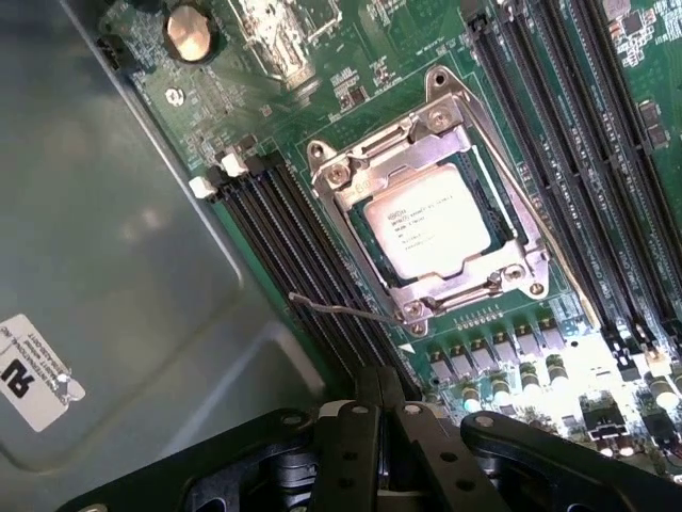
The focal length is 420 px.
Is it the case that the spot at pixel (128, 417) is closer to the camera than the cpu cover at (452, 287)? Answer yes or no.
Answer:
yes
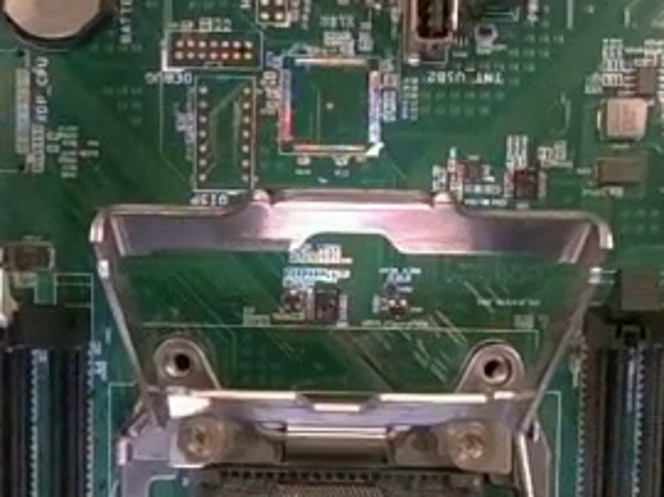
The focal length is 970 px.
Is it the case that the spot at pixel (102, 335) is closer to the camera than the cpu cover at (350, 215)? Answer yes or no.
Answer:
no
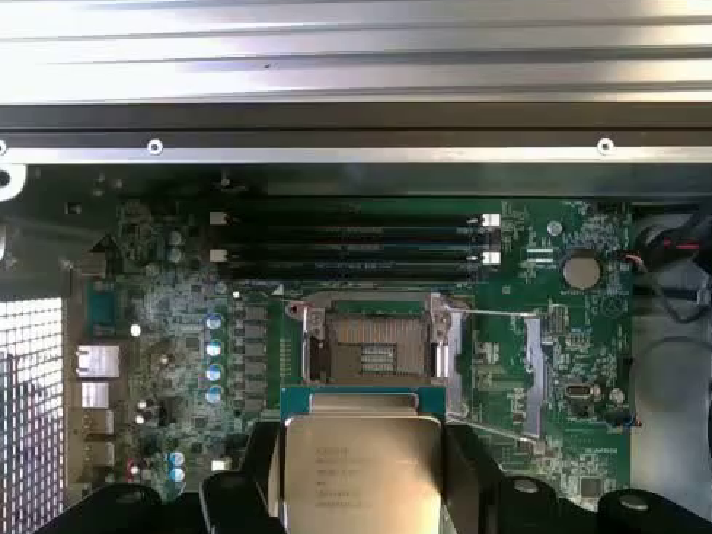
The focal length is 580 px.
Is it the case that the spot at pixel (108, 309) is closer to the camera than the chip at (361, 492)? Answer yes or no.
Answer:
no
